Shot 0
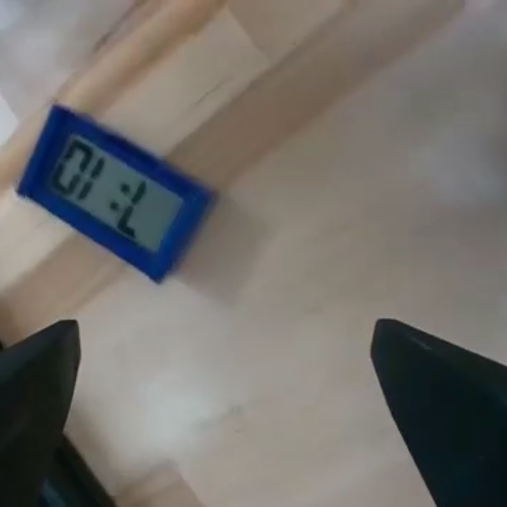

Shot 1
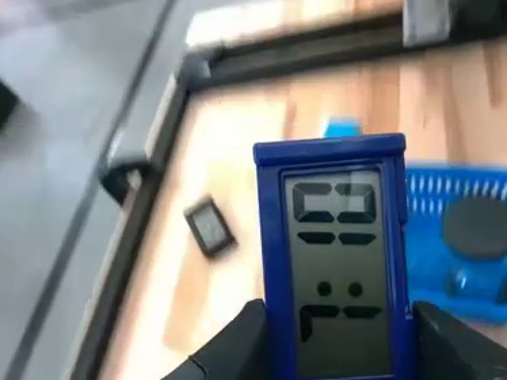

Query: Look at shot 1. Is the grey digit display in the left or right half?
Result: Right.
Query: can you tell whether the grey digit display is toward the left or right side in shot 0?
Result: Left.
